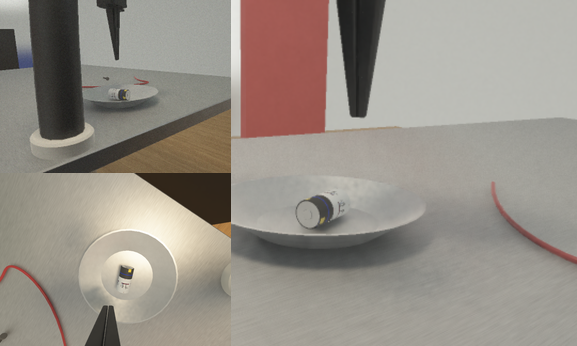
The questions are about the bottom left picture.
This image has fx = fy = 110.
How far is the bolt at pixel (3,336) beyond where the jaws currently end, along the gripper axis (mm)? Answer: 95 millimeters
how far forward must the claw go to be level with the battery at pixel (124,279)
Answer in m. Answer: 0.069 meters
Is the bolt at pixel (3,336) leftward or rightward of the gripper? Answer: Left
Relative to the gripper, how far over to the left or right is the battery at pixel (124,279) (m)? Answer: 0.026 meters right
